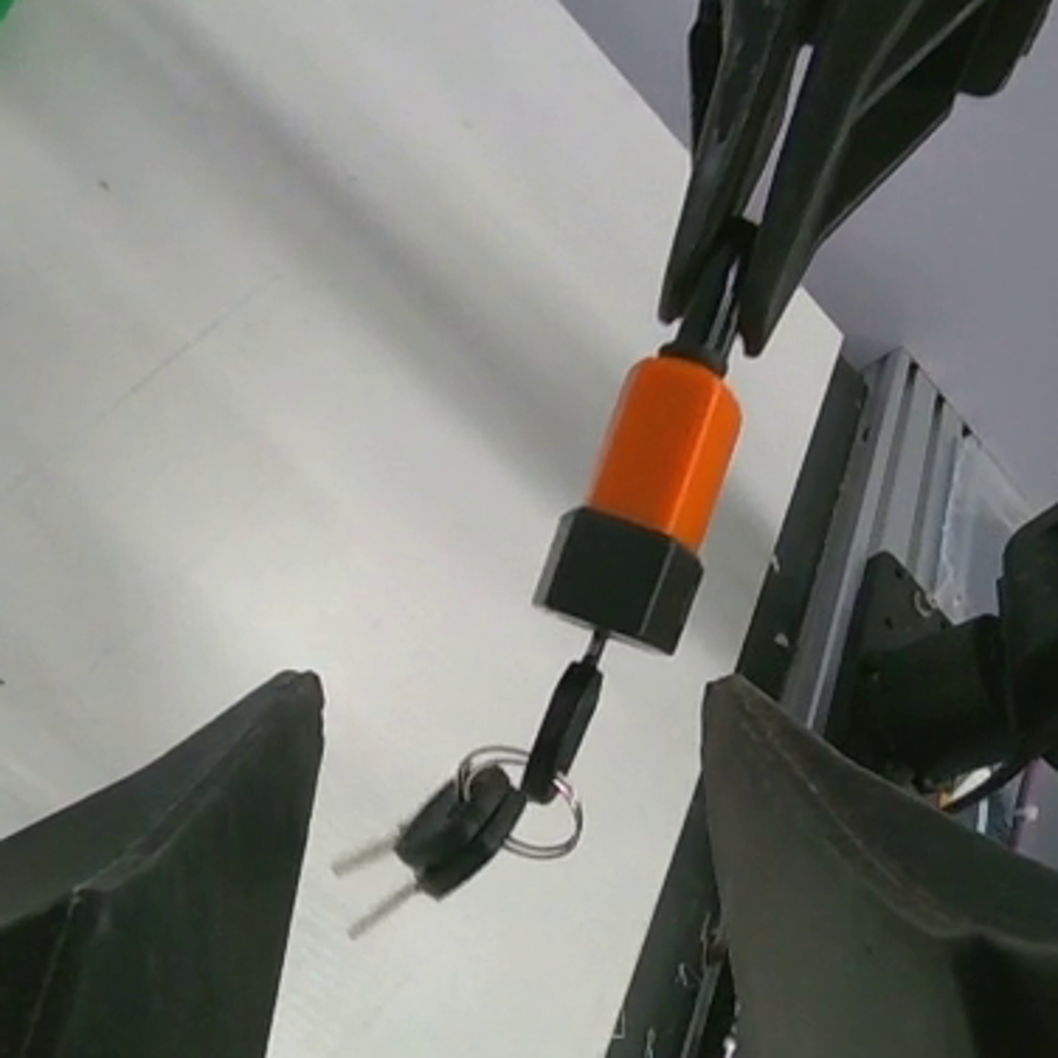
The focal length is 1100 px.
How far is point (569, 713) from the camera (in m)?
0.17
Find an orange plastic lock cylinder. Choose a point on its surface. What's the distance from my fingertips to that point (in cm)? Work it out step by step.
Where the fingertips would meet: at (504, 694), depth ~ 14.9 cm
Orange plastic lock cylinder: at (659, 479), depth ~ 16.0 cm
Ahead = object depth - fingertip depth = 16.0 - 14.9 = 1.1 cm
Right of the fingertips ~ 2.2 cm
Down from the fingertips ~ -3.0 cm
Distance = sqrt(ahead**2 + right**2 + down**2) = sqrt(1.1**2 + 2.2**2 + (-3.0)**2) = 3.9 cm
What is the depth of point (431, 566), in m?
0.37
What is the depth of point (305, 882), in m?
0.29
